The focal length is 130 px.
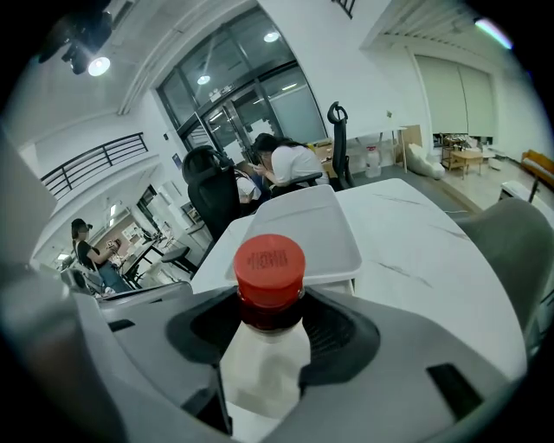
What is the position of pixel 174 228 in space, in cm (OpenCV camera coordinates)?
(-361.4, 13.7, 405.6)

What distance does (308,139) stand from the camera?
2469 millimetres

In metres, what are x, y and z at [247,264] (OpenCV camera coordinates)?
(-0.022, 0.032, 0.102)

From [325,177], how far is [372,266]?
994 millimetres

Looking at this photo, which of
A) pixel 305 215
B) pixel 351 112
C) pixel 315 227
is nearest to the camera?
pixel 315 227

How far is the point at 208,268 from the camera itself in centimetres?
37.6

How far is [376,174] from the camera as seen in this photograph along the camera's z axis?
5.953ft

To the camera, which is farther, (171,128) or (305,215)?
(171,128)

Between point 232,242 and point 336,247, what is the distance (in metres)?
0.37

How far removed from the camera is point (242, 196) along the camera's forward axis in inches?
53.64

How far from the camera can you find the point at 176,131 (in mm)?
2682

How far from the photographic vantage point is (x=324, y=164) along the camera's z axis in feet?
5.94

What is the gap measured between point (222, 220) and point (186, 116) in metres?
4.05

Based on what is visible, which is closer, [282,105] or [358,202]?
[358,202]

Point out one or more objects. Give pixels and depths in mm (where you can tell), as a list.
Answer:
- small white bottle [264, 346]: 141 mm
- table [398, 234]

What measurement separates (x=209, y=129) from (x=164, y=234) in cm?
476.3

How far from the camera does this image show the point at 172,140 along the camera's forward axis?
2.64 metres

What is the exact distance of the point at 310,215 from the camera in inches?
9.09
